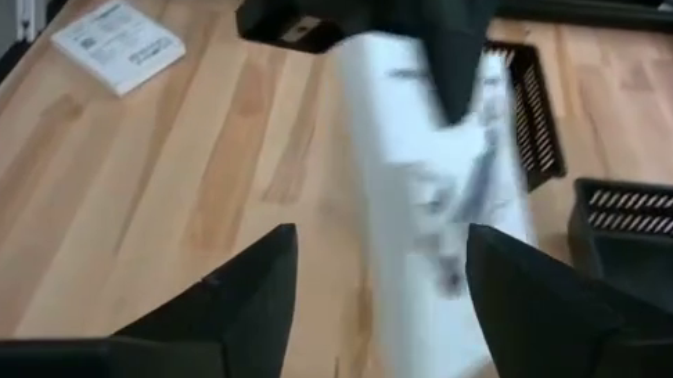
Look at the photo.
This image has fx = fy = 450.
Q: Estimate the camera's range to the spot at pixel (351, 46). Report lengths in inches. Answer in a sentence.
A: The spot at pixel (351, 46) has a depth from the camera of 5.7 inches.
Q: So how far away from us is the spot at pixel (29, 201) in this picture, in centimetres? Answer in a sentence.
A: The z-distance from the camera to the spot at pixel (29, 201) is 37.6 centimetres.
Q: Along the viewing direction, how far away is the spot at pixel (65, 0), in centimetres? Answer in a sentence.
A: Looking through the camera, the spot at pixel (65, 0) is about 53.1 centimetres away.
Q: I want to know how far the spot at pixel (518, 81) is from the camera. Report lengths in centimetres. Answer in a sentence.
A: The camera sees the spot at pixel (518, 81) at a depth of 42.7 centimetres.
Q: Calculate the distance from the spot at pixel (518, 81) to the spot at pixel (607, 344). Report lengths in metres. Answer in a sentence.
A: As the crow flies, the spot at pixel (518, 81) to the spot at pixel (607, 344) is 0.413 metres.
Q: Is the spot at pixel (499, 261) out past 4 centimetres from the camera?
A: yep
